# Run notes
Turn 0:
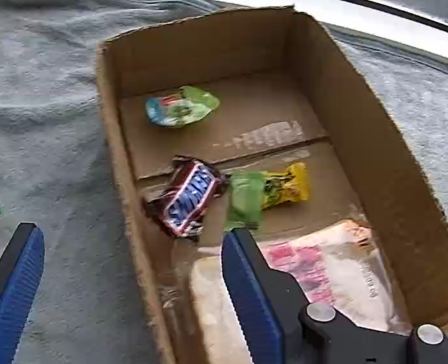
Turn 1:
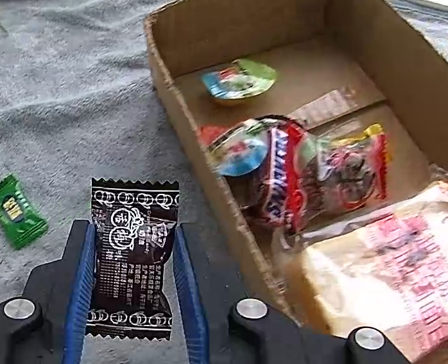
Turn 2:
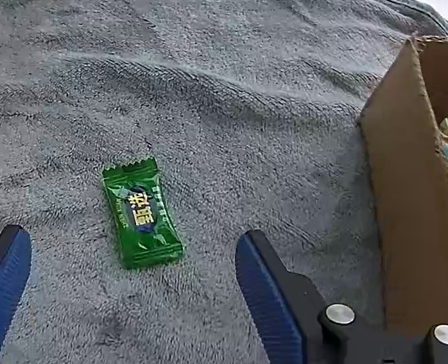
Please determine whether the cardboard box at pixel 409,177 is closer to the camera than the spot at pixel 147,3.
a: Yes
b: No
a
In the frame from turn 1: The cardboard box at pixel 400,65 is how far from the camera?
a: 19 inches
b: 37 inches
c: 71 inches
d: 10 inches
d
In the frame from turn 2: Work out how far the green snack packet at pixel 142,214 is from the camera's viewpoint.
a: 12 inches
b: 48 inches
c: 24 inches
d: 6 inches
d
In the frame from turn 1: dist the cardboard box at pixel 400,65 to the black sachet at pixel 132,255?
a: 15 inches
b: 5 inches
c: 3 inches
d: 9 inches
d
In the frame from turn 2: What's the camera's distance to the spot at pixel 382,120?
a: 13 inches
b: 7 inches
b
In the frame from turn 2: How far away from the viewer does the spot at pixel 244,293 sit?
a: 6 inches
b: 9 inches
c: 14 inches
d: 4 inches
d
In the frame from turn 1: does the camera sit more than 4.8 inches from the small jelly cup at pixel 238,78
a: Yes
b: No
a
